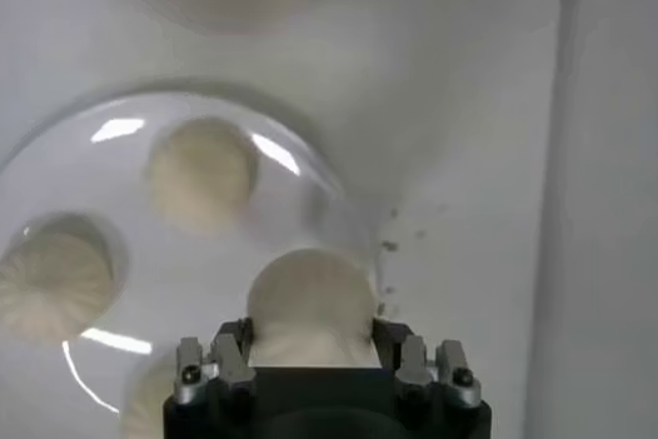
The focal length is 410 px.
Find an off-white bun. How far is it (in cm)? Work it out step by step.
Position in the image: (51, 288)
Opposite edges: (50, 234), (50, 342)
Size in the image = 342 - 234 = 108 px
True size: about 8.0 cm
Depth = focal length * true size / size in the image = 410 * 8.0 / 108 = 30.4 cm
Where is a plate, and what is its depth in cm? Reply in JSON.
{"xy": [48, 390], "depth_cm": 32.2}
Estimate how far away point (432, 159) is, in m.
0.387
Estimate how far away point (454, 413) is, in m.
0.143
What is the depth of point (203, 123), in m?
0.339
